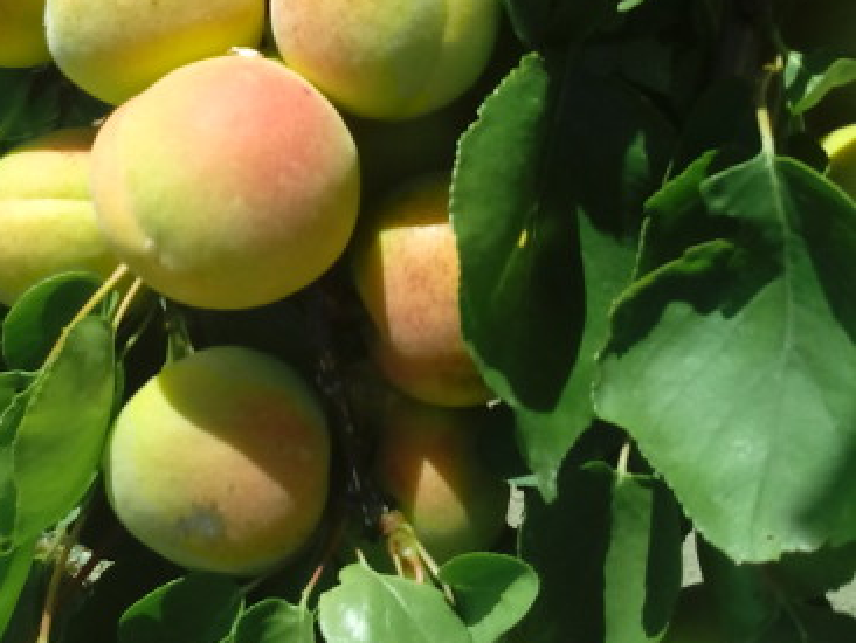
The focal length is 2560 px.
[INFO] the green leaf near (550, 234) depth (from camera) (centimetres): 44
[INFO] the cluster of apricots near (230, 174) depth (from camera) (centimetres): 44
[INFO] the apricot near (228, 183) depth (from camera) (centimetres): 44
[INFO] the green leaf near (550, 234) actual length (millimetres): 71
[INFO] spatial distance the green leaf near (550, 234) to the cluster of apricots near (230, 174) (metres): 0.06
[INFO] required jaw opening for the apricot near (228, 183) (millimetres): 47
